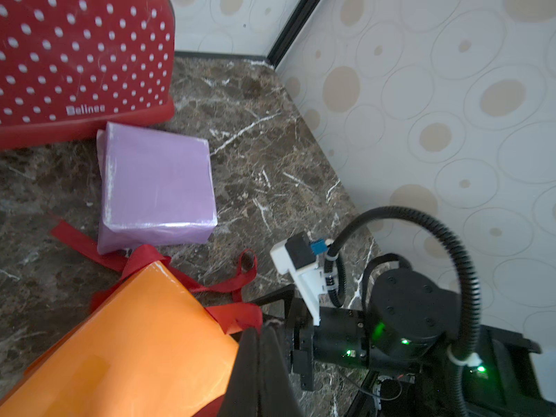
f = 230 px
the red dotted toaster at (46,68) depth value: 219mm
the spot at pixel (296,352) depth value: 242mm
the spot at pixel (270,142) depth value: 543mm
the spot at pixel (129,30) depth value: 248mm
